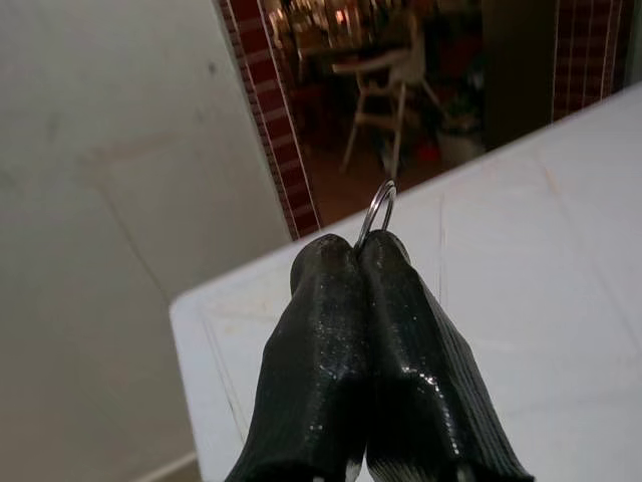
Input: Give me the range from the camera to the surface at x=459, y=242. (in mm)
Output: 403
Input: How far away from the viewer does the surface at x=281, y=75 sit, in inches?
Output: 28.7
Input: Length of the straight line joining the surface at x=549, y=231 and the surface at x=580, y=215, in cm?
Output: 4.2
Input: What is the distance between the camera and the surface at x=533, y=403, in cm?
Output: 23.1
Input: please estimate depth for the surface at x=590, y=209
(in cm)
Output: 39.8
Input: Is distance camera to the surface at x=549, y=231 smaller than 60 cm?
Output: Yes
